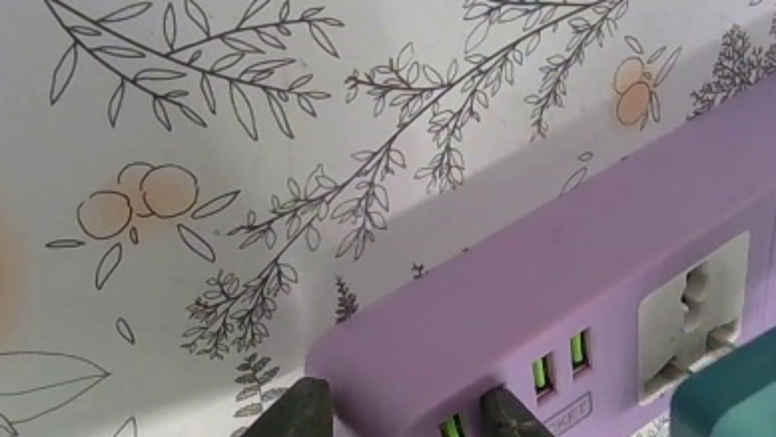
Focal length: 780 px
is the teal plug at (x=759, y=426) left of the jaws no
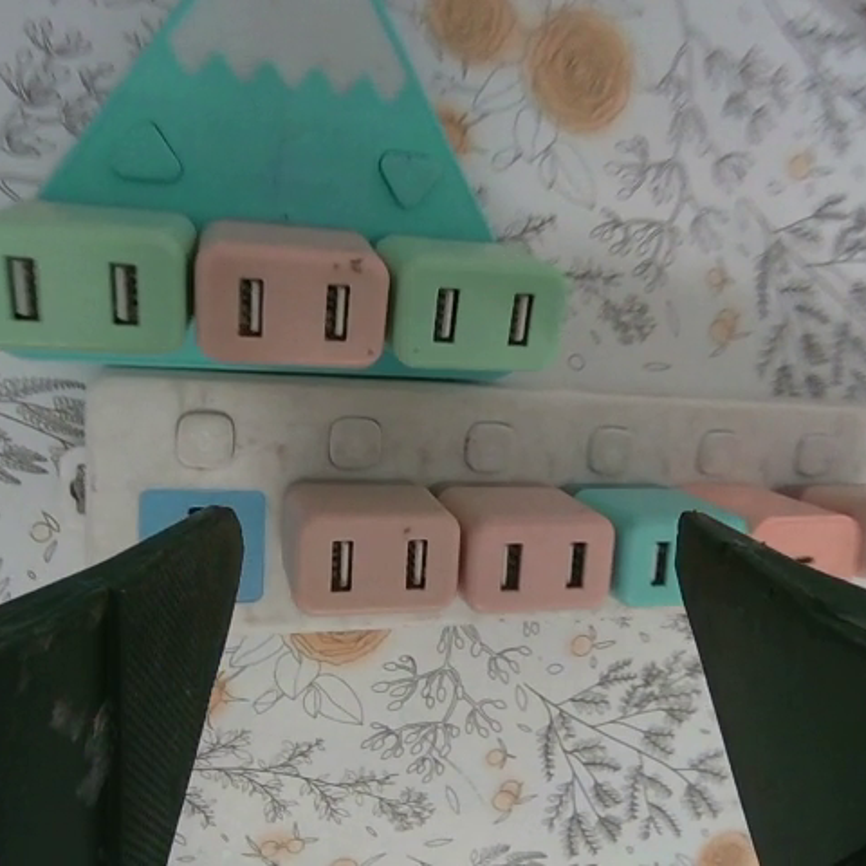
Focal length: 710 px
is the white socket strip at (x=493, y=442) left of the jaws no
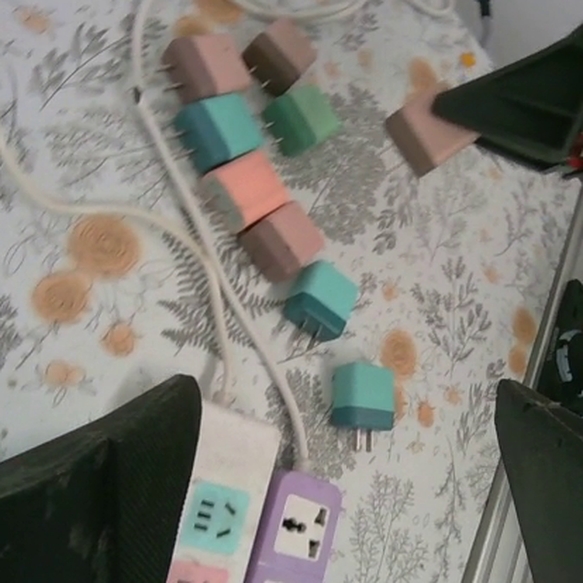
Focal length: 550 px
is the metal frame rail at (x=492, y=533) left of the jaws no
